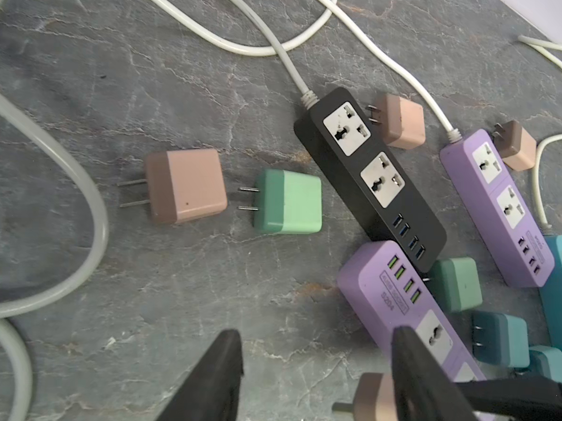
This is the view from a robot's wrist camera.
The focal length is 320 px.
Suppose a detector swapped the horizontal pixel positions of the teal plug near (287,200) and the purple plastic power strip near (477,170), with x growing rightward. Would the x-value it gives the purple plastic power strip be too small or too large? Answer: too small
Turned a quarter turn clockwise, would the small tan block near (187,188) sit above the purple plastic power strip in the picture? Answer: yes
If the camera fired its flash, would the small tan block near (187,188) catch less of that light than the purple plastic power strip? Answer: no
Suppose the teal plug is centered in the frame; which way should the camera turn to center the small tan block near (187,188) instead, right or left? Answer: left
